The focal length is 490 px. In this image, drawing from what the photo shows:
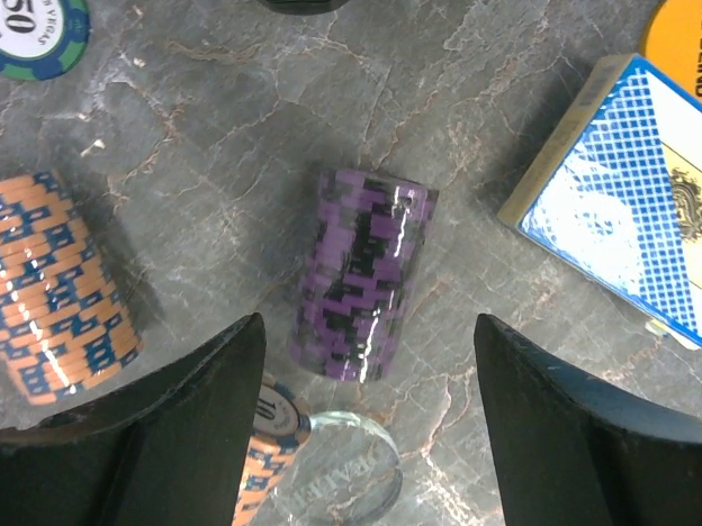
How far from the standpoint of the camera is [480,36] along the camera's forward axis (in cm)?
16.9

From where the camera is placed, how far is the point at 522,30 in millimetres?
169

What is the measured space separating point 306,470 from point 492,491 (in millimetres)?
88

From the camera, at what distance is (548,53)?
0.563ft

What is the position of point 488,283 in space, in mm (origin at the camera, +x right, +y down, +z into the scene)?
(56, 8, 194)

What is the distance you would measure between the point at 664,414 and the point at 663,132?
0.373ft

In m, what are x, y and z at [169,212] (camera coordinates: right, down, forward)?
(-0.066, -0.018, 0.181)

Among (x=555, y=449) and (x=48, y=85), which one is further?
(x=48, y=85)

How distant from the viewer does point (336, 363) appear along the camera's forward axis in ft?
0.52

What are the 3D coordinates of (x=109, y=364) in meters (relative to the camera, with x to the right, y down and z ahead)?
(-0.078, 0.033, 0.161)

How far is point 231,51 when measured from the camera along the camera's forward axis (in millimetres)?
167

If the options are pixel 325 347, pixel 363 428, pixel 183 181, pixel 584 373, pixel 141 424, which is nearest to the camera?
pixel 141 424

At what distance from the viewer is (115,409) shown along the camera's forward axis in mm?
80

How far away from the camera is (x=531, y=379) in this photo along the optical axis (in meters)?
0.09

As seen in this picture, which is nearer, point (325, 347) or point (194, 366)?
point (194, 366)

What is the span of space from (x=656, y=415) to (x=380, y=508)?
0.574 ft

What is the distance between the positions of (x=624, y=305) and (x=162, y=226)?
189 mm

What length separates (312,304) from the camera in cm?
15.8

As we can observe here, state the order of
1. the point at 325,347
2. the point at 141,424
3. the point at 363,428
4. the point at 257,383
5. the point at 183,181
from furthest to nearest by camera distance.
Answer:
the point at 363,428 > the point at 183,181 > the point at 325,347 > the point at 257,383 > the point at 141,424

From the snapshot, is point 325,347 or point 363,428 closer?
point 325,347

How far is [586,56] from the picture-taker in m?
0.17

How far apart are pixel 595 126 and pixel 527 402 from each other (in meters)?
0.10

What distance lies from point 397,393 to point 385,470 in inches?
1.41
